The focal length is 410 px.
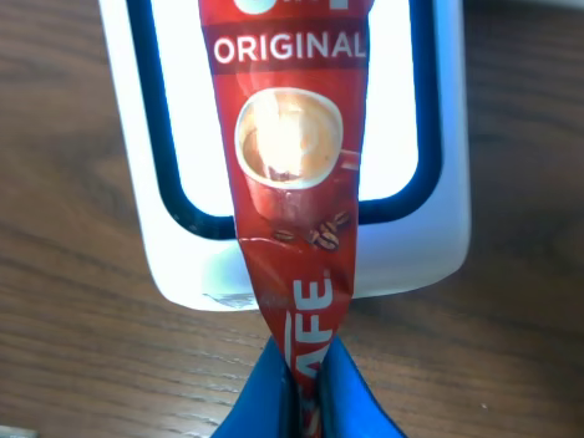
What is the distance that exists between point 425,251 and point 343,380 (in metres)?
0.049

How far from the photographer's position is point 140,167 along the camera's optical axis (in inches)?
4.12

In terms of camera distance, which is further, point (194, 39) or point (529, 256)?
point (529, 256)

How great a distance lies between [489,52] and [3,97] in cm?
22.5

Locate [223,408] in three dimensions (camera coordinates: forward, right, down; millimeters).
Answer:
(164, -28, 77)

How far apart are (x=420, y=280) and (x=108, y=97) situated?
15.9 centimetres

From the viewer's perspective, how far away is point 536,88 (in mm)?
175

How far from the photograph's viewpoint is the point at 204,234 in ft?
0.348

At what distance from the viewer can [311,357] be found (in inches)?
2.86

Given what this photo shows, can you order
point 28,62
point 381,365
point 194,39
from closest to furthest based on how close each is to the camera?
point 194,39 → point 381,365 → point 28,62

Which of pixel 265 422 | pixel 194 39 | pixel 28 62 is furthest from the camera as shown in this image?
pixel 28 62

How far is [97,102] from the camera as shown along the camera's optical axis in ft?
0.608

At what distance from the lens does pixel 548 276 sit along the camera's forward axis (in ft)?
0.539

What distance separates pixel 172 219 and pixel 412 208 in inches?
2.44

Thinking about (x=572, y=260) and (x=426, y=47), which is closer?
(x=426, y=47)

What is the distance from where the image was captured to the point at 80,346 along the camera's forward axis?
0.171 m

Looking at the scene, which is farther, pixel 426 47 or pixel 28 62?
pixel 28 62

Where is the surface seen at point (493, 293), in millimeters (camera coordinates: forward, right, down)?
(165, 83, 30)

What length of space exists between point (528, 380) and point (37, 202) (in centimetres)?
22.1

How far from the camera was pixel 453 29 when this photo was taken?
0.101m

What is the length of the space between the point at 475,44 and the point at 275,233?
162 millimetres

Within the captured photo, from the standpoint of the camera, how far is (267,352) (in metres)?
0.081

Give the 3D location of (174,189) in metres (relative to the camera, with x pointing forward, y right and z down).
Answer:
(0.107, -0.031, -0.008)
